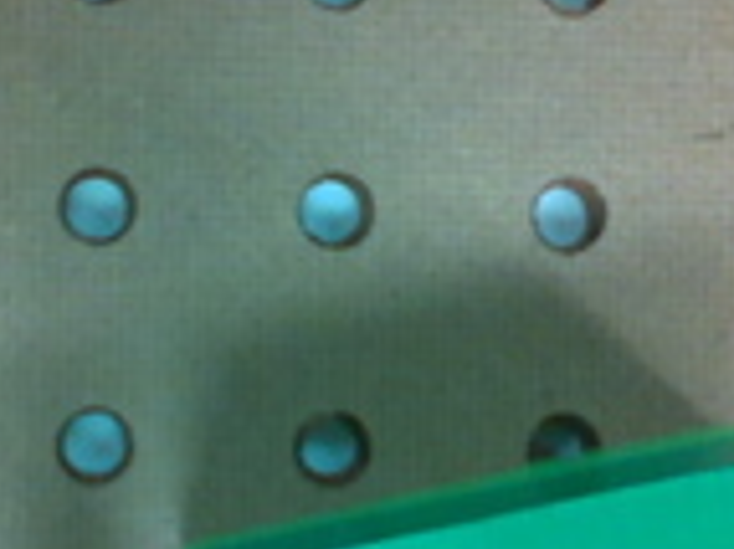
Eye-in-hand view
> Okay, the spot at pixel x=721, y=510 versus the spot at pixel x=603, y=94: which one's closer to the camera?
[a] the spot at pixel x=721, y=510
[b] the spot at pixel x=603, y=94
[a] the spot at pixel x=721, y=510
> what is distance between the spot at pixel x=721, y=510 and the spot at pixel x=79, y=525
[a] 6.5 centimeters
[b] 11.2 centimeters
[a] 6.5 centimeters
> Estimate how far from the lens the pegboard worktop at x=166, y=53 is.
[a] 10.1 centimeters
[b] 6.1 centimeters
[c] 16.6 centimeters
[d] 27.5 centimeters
[c] 16.6 centimeters
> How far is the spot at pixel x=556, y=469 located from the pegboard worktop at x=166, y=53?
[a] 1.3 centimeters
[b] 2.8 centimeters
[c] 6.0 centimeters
[c] 6.0 centimeters
